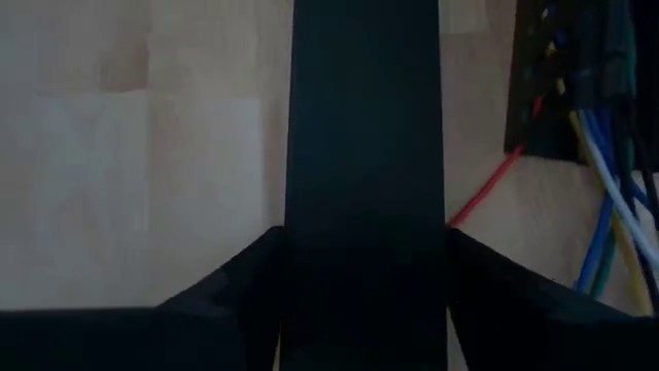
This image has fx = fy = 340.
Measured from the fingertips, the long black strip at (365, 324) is 2.4 cm away.
